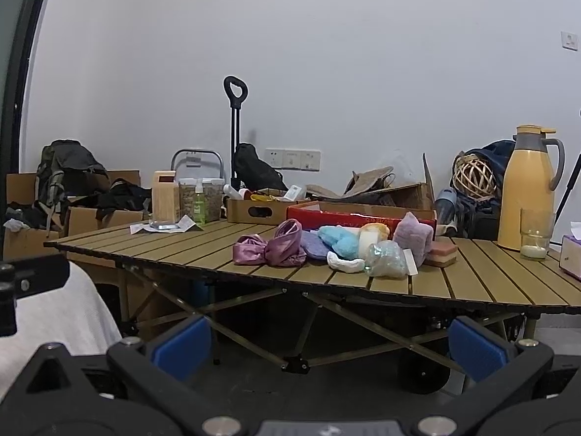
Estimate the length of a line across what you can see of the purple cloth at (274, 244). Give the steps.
Actual size ≈ 11.4 cm
Edges: (232, 251), (300, 241)
Size in the image = √((300 − 232)² + (251 − 241)²) = 69 px
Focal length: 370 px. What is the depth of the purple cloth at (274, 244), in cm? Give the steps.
Depth = focal length × actual size / size in the image = 370 × 11.4 / 69 = 61.1 cm
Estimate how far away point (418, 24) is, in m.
1.41
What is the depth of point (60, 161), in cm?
145.9
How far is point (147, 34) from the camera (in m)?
1.61
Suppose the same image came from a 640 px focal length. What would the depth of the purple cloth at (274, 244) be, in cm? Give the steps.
Depth = focal length × actual size / size in the image = 640 × 11.4 / 69 = 105.7 cm
